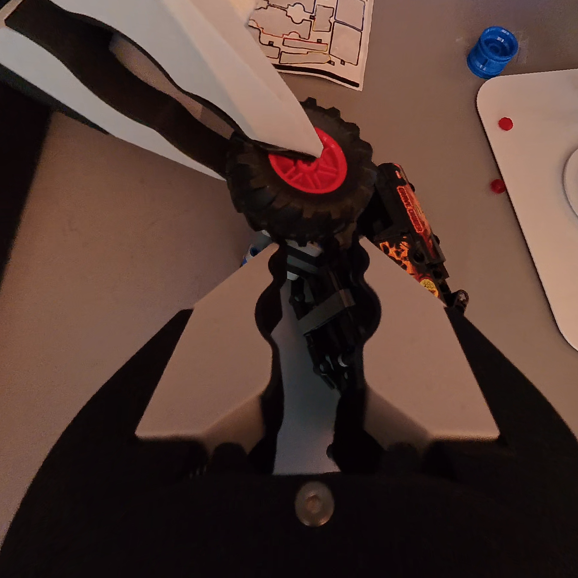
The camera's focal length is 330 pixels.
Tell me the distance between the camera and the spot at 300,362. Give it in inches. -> The depth is 8.0 inches.
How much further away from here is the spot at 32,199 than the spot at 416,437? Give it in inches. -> Looks like 6.0 inches.
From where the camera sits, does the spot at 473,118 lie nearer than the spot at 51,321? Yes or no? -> No
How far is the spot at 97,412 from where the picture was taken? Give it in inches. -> About 2.8 inches.
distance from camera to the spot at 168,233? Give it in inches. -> Roughly 8.5 inches.
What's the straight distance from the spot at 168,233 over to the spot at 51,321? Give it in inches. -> Roughly 3.1 inches in a straight line.
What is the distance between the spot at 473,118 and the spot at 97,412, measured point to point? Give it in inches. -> Just about 11.6 inches.
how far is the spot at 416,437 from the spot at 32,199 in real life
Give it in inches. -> The distance is about 9.8 inches.
